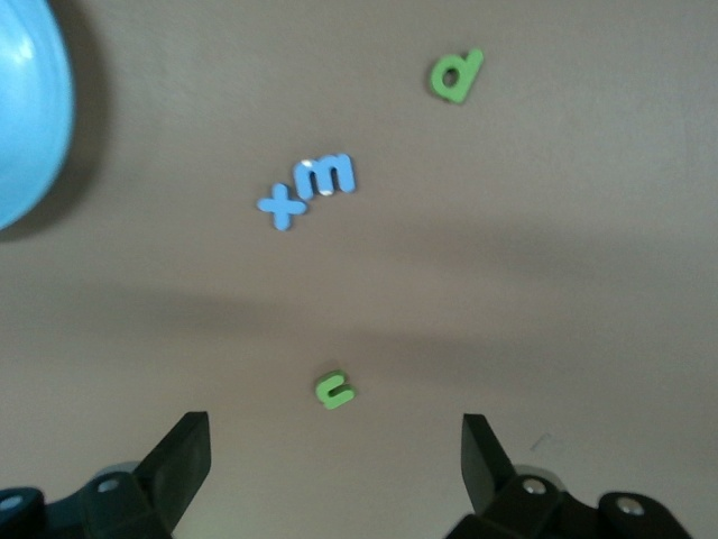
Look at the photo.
<question>In the wrist camera image, what side-to-side and up-down translation aligns the tool tip with the blue plate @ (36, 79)?</question>
<answer>18.5 centimeters to the left and 17.0 centimeters up.</answer>
<question>Is the blue plate beyond where the jaws end up after a 8 centimeters advance along their pointing direction? (Y/N)</question>
<answer>Y.</answer>
